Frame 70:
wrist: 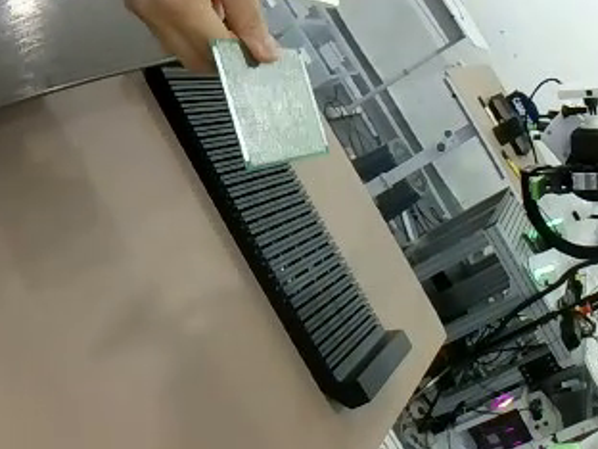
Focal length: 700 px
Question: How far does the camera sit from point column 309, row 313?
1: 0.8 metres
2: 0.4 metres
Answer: 1

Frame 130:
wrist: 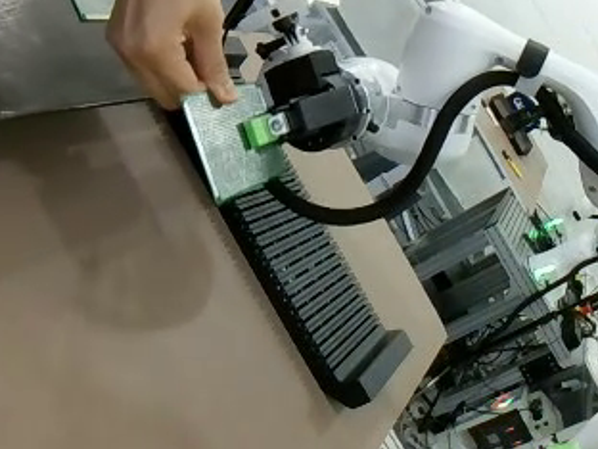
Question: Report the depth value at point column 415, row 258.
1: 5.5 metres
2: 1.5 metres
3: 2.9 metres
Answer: 3

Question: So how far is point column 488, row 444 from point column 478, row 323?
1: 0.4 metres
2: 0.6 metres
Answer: 2

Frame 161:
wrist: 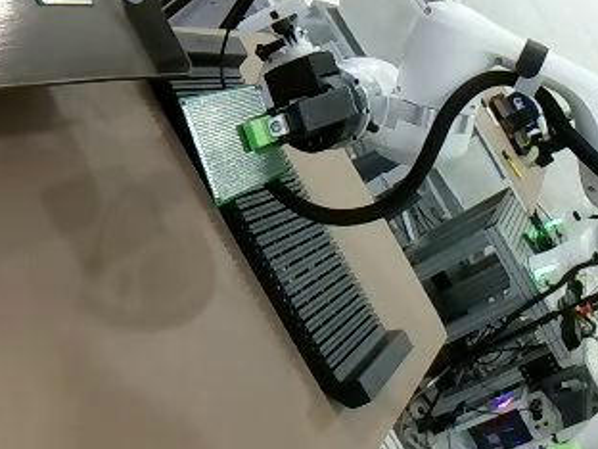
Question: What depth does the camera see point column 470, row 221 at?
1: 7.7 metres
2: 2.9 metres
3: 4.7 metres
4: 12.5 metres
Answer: 2

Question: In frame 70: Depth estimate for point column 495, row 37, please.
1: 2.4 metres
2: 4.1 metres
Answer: 2

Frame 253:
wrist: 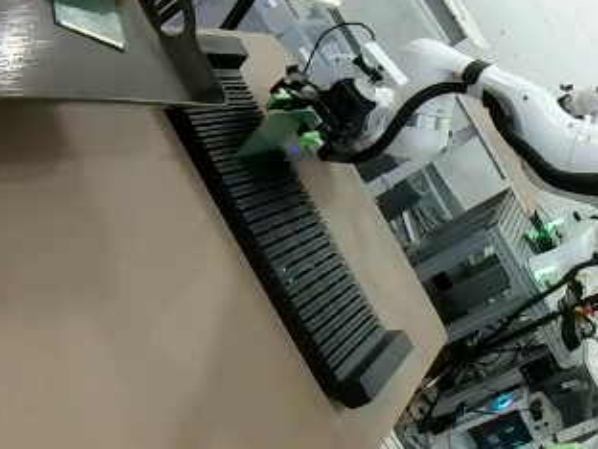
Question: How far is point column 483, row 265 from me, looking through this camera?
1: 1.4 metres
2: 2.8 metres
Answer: 2

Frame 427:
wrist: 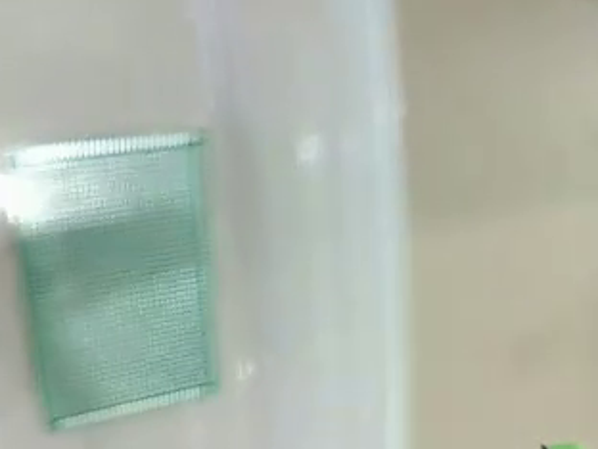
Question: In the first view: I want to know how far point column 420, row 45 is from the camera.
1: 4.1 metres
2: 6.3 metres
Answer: 1

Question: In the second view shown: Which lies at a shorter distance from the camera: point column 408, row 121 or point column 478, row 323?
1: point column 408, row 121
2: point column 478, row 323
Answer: 1

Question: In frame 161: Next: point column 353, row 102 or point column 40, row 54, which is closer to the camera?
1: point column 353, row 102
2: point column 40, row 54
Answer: 2

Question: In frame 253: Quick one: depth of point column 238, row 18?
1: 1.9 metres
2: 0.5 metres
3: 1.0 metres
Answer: 1

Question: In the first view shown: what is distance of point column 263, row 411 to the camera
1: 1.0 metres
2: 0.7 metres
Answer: 2

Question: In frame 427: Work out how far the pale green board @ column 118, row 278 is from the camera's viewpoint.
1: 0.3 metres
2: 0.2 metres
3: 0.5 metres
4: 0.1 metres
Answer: 1

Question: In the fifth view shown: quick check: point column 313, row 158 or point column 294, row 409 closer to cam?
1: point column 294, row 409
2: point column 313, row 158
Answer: 2

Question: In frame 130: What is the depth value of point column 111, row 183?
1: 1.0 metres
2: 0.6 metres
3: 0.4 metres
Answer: 2

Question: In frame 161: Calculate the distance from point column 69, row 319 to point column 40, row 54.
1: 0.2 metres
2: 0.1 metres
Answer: 1

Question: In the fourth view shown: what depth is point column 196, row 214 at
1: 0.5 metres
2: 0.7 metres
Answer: 2

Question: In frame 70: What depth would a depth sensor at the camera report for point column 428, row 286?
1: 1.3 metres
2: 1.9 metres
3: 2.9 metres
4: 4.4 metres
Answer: 3

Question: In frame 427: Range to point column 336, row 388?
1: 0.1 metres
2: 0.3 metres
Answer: 2

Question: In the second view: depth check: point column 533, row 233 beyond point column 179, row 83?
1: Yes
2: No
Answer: 1

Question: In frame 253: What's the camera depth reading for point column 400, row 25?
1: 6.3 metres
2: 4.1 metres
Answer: 2

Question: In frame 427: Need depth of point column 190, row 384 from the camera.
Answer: 0.3 metres.

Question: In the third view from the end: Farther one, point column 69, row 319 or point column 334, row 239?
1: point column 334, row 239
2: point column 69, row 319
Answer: 1

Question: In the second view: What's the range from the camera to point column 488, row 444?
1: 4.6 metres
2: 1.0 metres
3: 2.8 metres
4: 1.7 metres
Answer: 3

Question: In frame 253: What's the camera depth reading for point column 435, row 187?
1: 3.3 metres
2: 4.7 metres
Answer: 1

